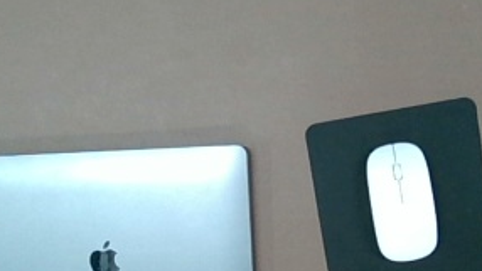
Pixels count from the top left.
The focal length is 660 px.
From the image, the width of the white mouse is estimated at 5.7cm.
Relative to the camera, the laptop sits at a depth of 66.1cm.
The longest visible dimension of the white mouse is 11.1cm.
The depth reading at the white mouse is 60.9cm.
